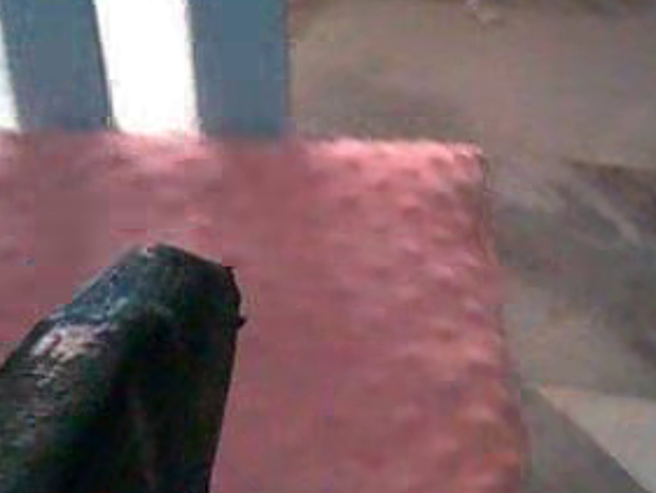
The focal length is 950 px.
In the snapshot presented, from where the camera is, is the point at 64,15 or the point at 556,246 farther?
the point at 556,246

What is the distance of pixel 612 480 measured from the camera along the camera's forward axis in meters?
0.748

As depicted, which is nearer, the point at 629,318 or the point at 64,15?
the point at 64,15

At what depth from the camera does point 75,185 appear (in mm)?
425

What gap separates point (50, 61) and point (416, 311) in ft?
0.757

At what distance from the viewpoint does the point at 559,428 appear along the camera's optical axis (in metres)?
0.783

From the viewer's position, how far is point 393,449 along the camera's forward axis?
1.119 ft

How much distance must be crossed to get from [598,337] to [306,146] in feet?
1.551

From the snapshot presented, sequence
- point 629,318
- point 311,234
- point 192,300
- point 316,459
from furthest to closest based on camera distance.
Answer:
point 629,318, point 311,234, point 316,459, point 192,300

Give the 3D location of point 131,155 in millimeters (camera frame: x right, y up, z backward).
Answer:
(-86, 41, -446)

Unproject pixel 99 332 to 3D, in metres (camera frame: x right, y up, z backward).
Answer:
(-0.017, -0.007, -0.078)

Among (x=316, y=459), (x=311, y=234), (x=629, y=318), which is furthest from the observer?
(x=629, y=318)

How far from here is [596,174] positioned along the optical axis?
0.986 metres

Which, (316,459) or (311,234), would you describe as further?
(311,234)

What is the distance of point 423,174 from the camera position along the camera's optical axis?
0.449 meters

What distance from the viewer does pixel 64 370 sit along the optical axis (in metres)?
0.074

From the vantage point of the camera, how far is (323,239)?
406mm

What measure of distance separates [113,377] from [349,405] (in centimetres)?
28.2

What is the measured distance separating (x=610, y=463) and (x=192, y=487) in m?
0.726

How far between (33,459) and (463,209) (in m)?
0.382

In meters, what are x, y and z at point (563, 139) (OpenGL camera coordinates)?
(0.262, 0.120, -1.031)

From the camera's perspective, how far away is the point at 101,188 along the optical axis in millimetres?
423

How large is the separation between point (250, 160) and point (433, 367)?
0.463 feet
